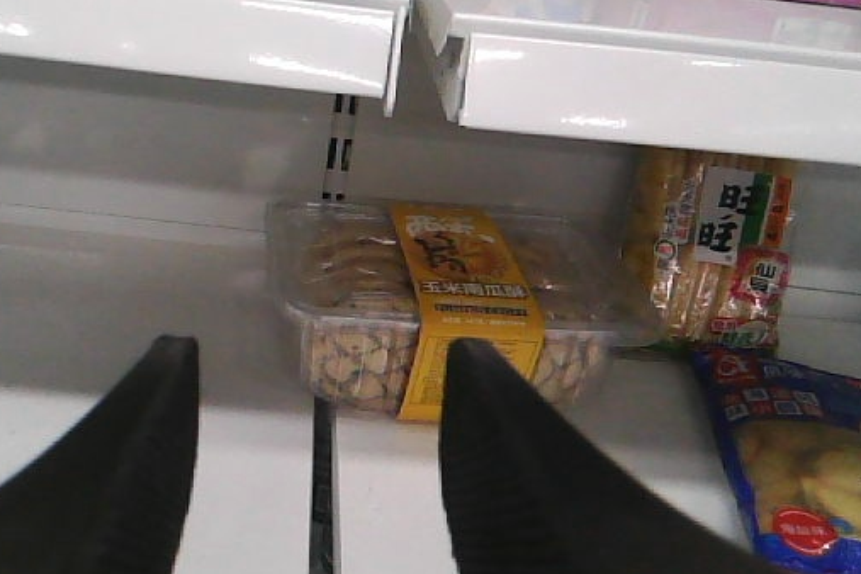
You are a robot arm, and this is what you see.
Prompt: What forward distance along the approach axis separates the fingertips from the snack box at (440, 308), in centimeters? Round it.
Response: about 33 cm

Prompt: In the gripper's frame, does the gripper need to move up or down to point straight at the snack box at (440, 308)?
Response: down

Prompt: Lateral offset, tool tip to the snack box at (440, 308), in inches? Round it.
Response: 3 in right

